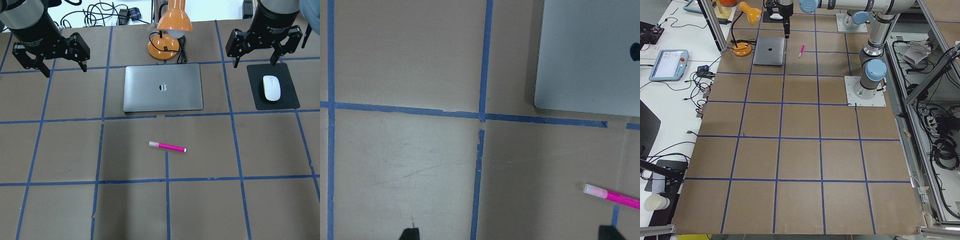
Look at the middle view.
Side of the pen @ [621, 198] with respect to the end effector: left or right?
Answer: right
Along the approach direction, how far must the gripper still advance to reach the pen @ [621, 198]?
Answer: roughly 0.32 m
